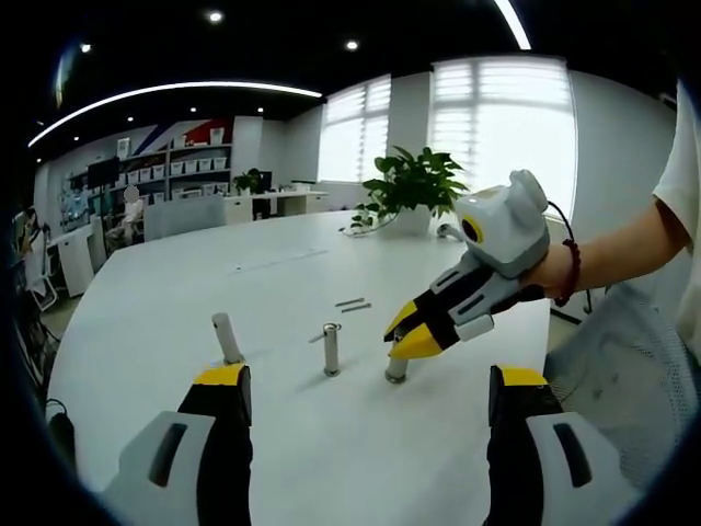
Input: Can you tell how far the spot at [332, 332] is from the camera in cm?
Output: The spot at [332, 332] sits about 21.4 cm away.
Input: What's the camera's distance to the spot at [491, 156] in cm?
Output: About 201.3 cm from the camera.
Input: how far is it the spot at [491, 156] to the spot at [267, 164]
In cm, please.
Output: Straight line: 483.4 cm.
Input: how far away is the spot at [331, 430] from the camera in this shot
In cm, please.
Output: About 17.0 cm from the camera.
